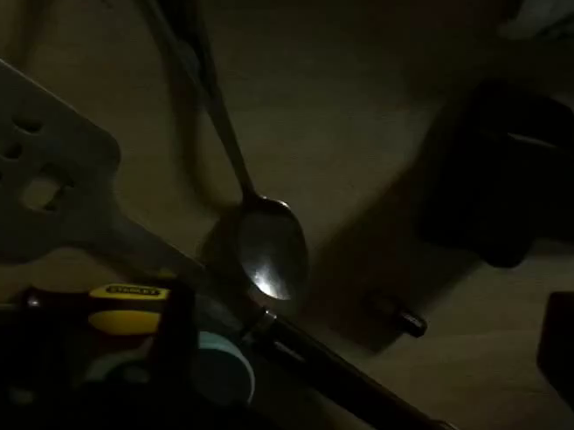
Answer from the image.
Measured from the camera, pixel (96, 339) is 14.1in away.
In this photo, of pixel (474, 76) and pixel (11, 155), the more distant one is pixel (474, 76).
In camera coordinates, pixel (300, 175) has a depth of 14.7in.
Pixel (19, 230) is at a depth of 13.1in.
Relative to the camera, pixel (311, 194) sits at a depth of 15.0in.
